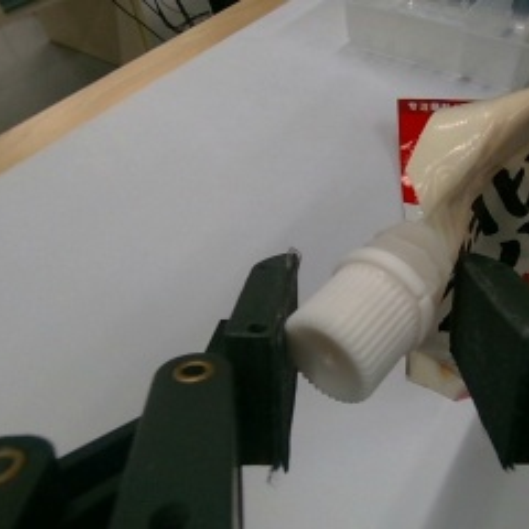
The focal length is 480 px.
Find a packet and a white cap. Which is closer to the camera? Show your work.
Packet: at (503, 181), depth ≈ 11.6 cm
White cap: at (362, 322), depth ≈ 7.9 cm
Depths: 7.9 < 11.6
Answer: white cap
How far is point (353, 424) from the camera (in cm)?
24.3
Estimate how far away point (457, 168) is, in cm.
10.3
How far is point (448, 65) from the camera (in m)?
0.450
